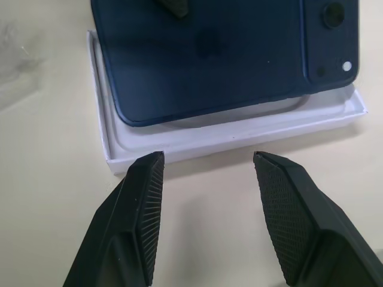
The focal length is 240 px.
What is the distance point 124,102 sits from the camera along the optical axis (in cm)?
13.9

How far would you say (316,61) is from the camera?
0.150m

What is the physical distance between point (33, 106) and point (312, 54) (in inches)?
7.13

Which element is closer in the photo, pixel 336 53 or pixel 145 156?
pixel 145 156

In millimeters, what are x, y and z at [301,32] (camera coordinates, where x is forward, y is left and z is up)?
(145, -70, 69)

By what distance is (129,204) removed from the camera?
0.214 ft

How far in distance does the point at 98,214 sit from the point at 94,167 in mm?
78

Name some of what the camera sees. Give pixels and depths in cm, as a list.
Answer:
- shallow white cardboard box [227,134]: 15.4 cm

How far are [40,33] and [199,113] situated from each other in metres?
0.135

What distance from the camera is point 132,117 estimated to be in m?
0.141

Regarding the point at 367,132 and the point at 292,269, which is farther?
the point at 367,132

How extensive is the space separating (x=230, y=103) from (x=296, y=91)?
0.046 m

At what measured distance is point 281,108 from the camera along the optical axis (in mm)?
168

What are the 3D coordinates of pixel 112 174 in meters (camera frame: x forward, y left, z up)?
(0.135, 0.044, -0.018)

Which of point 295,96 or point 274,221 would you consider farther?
point 295,96

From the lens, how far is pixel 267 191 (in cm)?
8.7

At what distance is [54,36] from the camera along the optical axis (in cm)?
17.3

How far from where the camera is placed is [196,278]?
119mm
